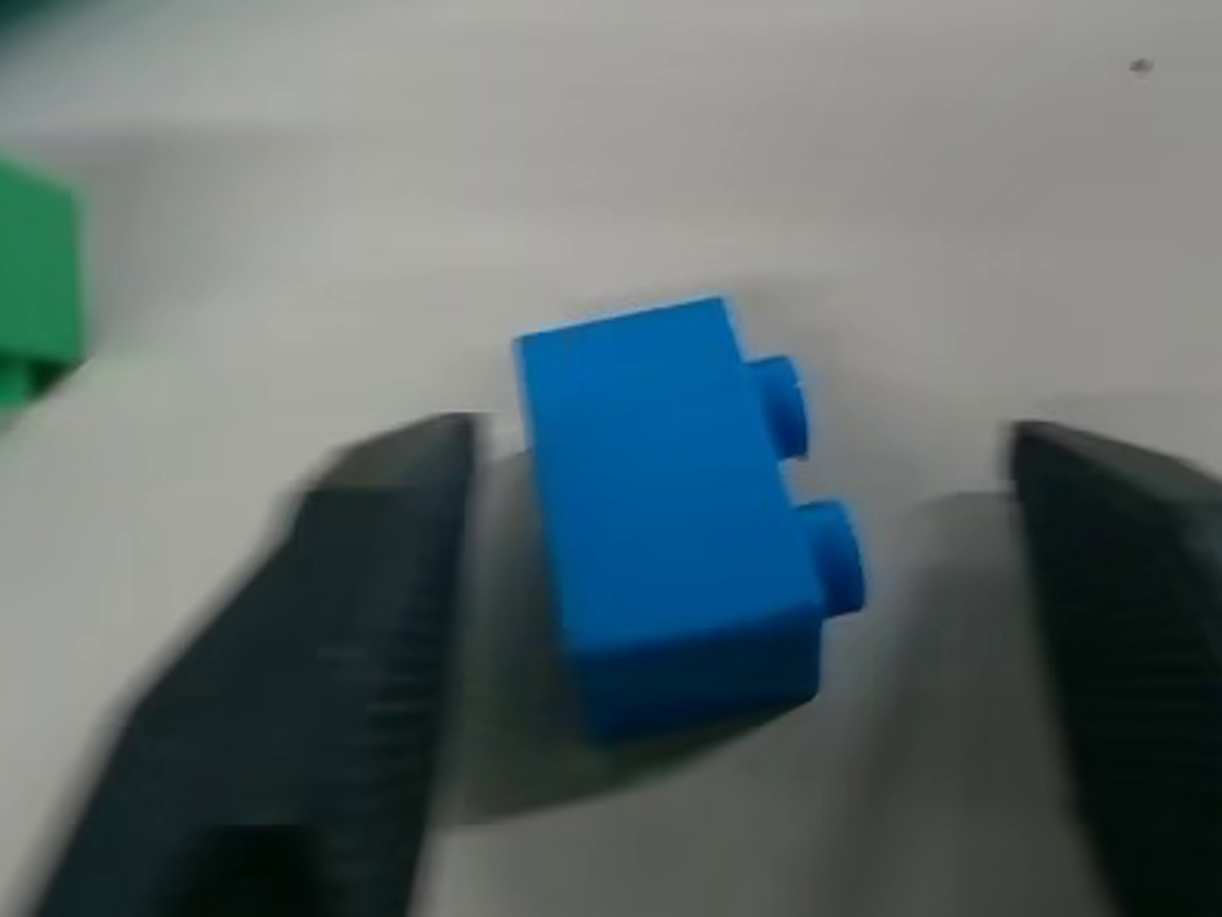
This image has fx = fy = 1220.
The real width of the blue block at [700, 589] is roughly 2.0 cm.
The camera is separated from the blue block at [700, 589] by 9.3 cm.
